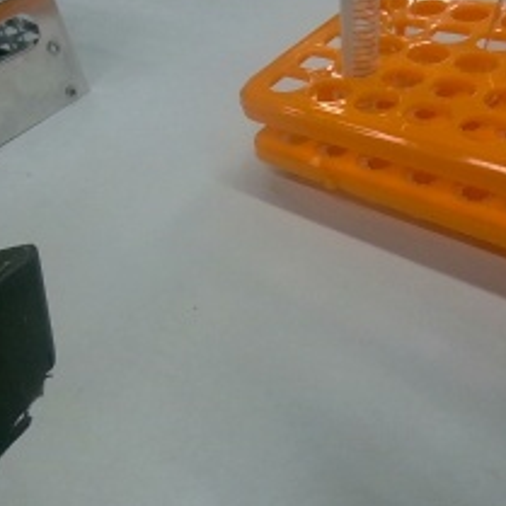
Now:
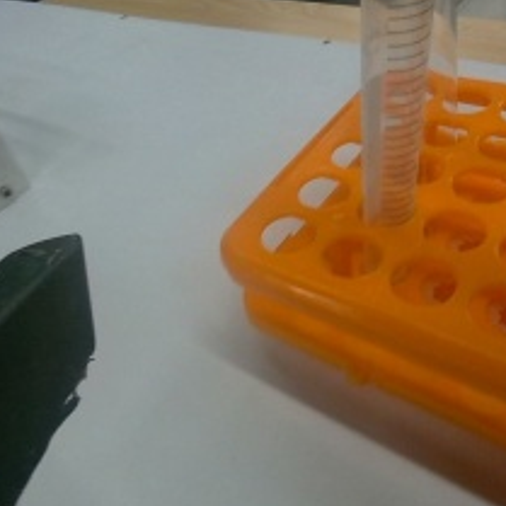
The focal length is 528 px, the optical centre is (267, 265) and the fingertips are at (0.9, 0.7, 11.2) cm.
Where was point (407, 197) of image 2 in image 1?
[372, 59]
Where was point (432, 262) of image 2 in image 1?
[384, 92]
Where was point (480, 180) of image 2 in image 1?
[426, 52]
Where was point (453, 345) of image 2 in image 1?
[391, 131]
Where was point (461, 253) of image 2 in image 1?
[405, 88]
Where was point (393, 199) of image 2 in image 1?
[361, 61]
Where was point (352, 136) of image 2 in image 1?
[336, 33]
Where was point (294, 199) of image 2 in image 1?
[296, 67]
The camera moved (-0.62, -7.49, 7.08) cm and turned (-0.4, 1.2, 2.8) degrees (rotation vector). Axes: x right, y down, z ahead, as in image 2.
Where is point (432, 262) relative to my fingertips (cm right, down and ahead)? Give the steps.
Same point in image 1: (384, 92)
Lens distortion: small
Without the rotation = (384, 92) rotated by (0.4, -1.2, -2.8) degrees = (364, 83)
Disparity in y = 83 - 262 = -179 px
Pixels from centre = 83 - 265 = -182 px
Depth = (focal length * move down - pixels from centre * move ahead) / disparity = (528 * (-7.49) - (-182) * 7.08) / (-179) = (-3954.72 - (-1288.56)) / (-179) = -2666.16 / (-179) = 14.9 cm
Right of the camera = (x - centre x) * depth / focal length = (432 - 267) * 14.9 / 528 = 4.7 cm
Down from the camera = (y - centre y) * depth / focal length = (262 - 265) * 14.9 / 528 = -0.1 cm
Offset = (right, down, depth) - fingertips = (4.7, -0.1, 14.9) - (0.9, 0.7, 11.2) = (3.8, -0.8, 3.7) cm
Would closing now pinch that exact spot? no
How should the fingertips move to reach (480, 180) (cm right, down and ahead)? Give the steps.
Same point in image 1: (426, 52)
Lens distortion: small
Without the rotation = (426, 52) rotated by (0.4, -1.2, -2.8) degrees = (404, 42)
Disparity in y = 42 - 180 = -138 px
Pixels from centre = 42 - 265 = -223 px
Depth = (focal length * move down - pixels from centre * move ahead) / disparity = (528 * (-7.49) - (-223) * 7.08) / (-138) = (-3954.72 - (-1578.84)) / (-138) = -2375.88 / (-138) = 17.2 cm
Right of the camera = (x - centre x) * depth / focal length = (480 - 267) * 17.2 / 528 = 6.9 cm
Down from the camera = (y - centre y) * depth / focal length = (180 - 265) * 17.2 / 528 = -2.8 cm
Offset = (right, down, depth) - fingertips = (6.9, -2.8, 17.2) - (0.9, 0.7, 11.2) = (6.0, -3.5, 6.0) cm
Would closing now pinch that exact spot? no
